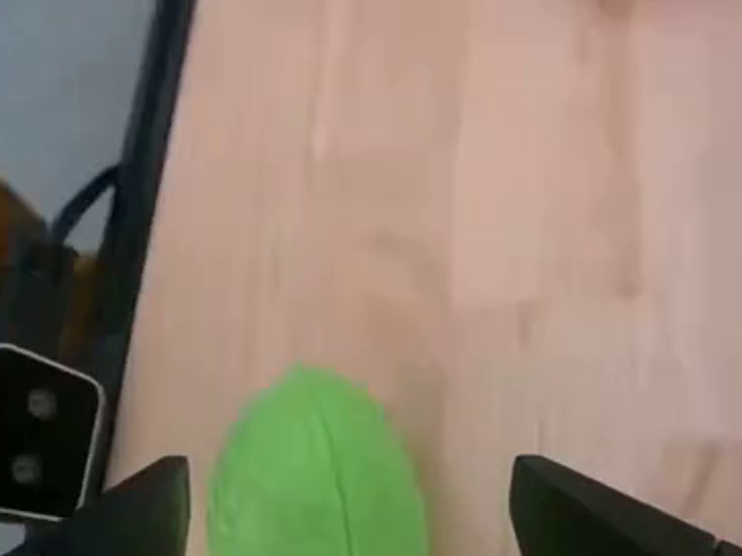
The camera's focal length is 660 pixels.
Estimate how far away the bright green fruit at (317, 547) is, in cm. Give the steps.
Physical span ~ 4.7 cm
Edges: (209, 547), (430, 547)
Span in the image = 430 - 209 = 221 px
Depth = focal length * physical span / span in the image = 660 * 4.7 / 221 = 14.0 cm
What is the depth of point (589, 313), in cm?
16.2
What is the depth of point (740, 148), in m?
0.159
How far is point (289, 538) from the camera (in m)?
0.131
